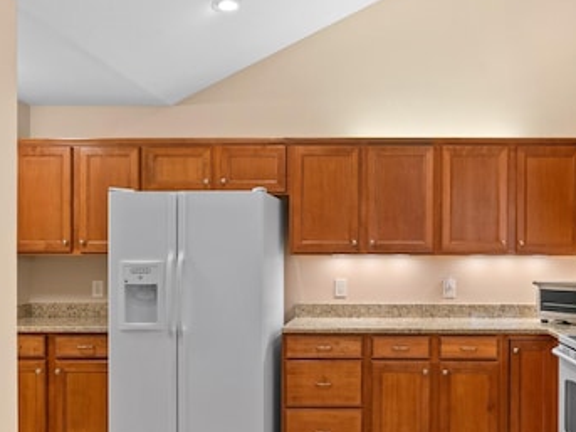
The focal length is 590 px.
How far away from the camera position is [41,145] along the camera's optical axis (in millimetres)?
4453

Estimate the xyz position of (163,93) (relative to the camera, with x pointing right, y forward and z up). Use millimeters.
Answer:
(-830, 4440, 830)

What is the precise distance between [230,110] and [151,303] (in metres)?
1.63

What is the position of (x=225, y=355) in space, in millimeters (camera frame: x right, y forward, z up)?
(-363, 3601, -842)

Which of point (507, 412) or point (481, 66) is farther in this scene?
point (481, 66)

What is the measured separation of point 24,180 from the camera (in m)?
4.44

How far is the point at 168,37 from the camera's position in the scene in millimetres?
3682

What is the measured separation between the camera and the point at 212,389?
3.59 m

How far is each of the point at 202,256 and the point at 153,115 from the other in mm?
1495

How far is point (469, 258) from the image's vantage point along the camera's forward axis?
419 centimetres

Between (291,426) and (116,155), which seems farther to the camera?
(116,155)

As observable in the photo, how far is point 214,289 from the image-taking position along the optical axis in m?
3.65

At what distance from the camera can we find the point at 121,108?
15.5 feet

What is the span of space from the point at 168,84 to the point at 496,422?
10.3 ft

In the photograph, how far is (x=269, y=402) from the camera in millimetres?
3687

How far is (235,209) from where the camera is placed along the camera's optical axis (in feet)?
12.1

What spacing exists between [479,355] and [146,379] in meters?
2.04

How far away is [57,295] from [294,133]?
6.94 feet

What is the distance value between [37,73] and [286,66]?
161 centimetres

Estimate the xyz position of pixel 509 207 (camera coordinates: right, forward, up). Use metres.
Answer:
(1.51, 3.90, 0.06)
